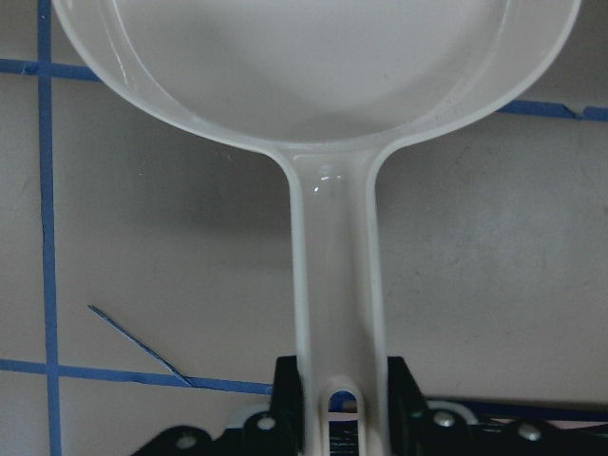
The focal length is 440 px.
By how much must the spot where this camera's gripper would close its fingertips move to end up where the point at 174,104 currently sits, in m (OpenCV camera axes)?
(-0.071, -0.113, 0.035)

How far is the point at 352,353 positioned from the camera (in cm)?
14.4

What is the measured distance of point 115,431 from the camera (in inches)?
14.63

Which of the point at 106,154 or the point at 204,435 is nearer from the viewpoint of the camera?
the point at 204,435

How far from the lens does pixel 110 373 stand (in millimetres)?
364

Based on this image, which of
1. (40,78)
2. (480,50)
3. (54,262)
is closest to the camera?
(480,50)

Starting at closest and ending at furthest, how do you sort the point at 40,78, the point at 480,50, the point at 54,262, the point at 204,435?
the point at 204,435 → the point at 480,50 → the point at 40,78 → the point at 54,262

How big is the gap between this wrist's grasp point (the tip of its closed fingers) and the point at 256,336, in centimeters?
20.4

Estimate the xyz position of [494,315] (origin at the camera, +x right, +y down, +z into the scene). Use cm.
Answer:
(14.8, 6.8, 34.6)

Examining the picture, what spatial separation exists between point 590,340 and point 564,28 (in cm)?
27.3

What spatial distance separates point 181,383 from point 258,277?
11.1 cm

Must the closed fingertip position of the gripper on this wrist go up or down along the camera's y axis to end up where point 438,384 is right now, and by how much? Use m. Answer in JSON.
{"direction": "down", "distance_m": 0.068}

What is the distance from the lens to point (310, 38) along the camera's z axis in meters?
0.209

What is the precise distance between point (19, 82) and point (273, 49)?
23.2 centimetres

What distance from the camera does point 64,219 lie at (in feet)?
1.129

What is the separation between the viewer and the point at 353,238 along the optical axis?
0.496ft

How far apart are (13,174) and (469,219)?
1.154ft

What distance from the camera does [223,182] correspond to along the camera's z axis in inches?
13.23

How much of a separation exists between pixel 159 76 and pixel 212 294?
0.194 meters

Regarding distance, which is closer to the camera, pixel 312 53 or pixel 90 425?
pixel 312 53

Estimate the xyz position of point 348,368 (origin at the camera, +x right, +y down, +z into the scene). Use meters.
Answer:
(0.014, 0.045, 0.143)

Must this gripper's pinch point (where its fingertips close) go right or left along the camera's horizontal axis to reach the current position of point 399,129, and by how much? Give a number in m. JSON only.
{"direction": "right", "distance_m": 0.028}

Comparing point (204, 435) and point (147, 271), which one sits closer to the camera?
point (204, 435)

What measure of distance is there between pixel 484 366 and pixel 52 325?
351 millimetres

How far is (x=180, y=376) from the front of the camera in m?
0.361

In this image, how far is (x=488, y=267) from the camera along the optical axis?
340mm

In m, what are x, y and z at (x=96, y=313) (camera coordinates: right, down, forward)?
(-0.170, 0.067, 0.355)
